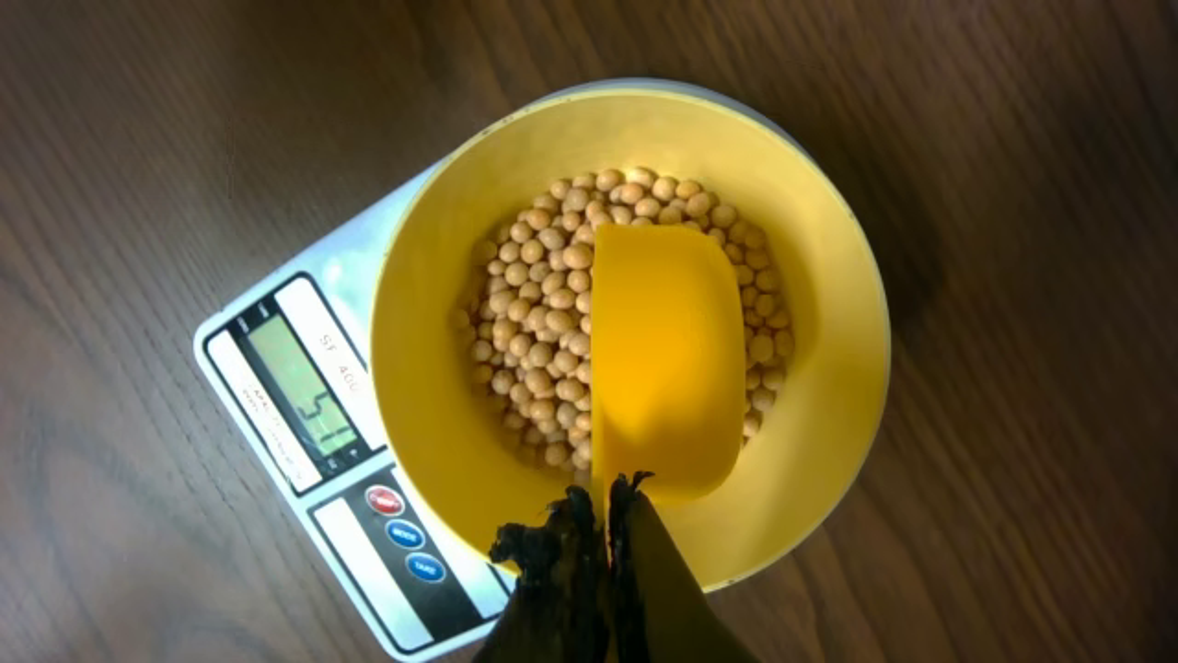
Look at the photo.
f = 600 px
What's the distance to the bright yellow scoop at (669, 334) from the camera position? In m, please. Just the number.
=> 0.111
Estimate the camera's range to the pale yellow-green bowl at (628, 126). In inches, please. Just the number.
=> 5.5
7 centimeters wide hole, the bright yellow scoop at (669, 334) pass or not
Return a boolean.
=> true
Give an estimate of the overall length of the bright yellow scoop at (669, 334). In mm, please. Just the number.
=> 55
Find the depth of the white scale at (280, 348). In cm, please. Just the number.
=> 21.1
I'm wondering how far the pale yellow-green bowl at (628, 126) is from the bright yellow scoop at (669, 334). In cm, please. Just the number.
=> 5.6
